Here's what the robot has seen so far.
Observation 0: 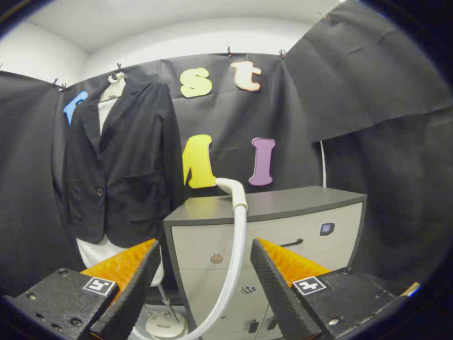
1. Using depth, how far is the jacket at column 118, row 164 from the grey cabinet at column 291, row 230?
Somewhere around 489 millimeters.
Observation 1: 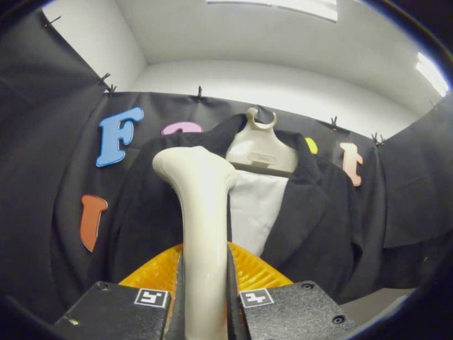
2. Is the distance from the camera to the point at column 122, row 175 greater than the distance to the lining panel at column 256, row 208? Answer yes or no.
Yes
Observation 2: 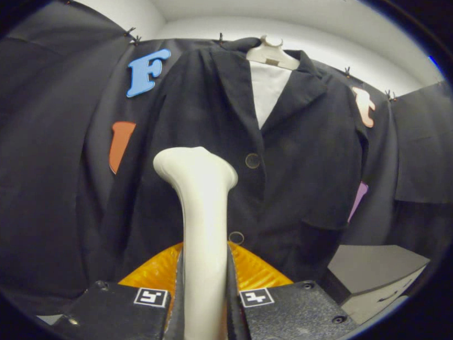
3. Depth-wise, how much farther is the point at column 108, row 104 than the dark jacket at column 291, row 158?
It's 448 millimeters farther away.
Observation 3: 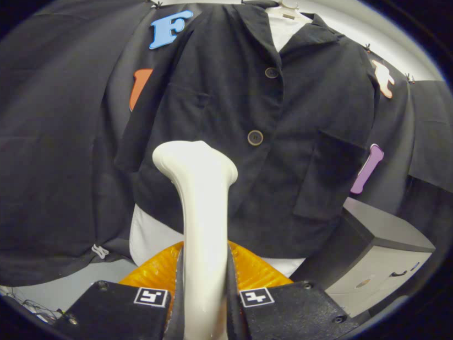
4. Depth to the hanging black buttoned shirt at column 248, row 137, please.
I'd estimate 243 millimeters.
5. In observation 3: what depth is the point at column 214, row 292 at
I'd estimate 86 millimeters.
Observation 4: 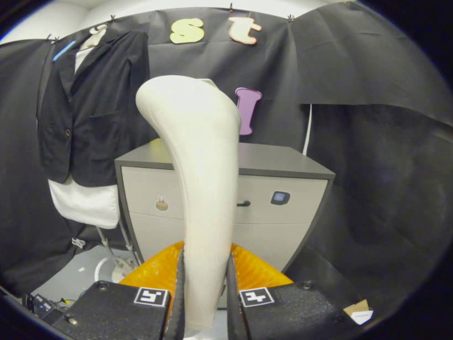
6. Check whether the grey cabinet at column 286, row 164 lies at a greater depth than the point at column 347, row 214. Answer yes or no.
No
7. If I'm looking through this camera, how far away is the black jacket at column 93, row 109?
Maybe 384 millimeters.
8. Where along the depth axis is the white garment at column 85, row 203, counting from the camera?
Roughly 437 millimeters from the viewpoint.
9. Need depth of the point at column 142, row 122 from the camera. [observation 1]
Roughly 791 millimeters from the viewpoint.
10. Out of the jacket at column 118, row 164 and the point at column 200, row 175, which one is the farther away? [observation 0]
The point at column 200, row 175 is deeper.
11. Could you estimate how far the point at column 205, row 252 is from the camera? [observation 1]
104 millimeters.
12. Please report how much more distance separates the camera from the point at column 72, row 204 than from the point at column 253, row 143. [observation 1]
246 millimeters more distance.
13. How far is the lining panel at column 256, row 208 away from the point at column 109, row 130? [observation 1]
Somewhere around 859 millimeters.
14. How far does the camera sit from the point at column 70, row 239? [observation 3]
About 750 millimeters.
